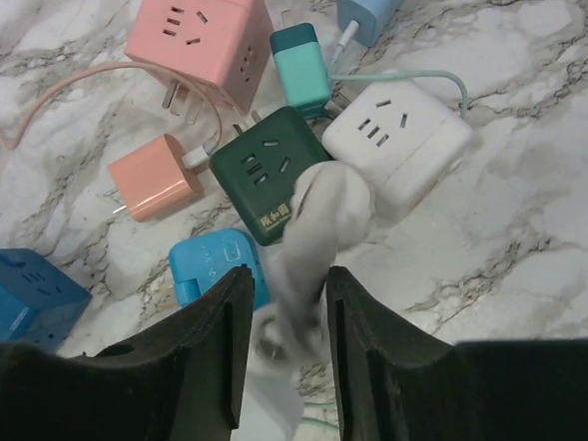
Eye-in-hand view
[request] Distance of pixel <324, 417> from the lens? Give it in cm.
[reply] About 25.5 centimetres from the camera.
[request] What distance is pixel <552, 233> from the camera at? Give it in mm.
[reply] 240 millimetres from the camera.
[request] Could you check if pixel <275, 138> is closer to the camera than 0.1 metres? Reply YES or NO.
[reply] NO
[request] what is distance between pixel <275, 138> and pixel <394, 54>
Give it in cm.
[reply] Looks like 11.2 centimetres.
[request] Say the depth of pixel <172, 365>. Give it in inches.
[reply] Depth: 2.5 inches.
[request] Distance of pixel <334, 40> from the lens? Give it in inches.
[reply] About 10.2 inches from the camera.
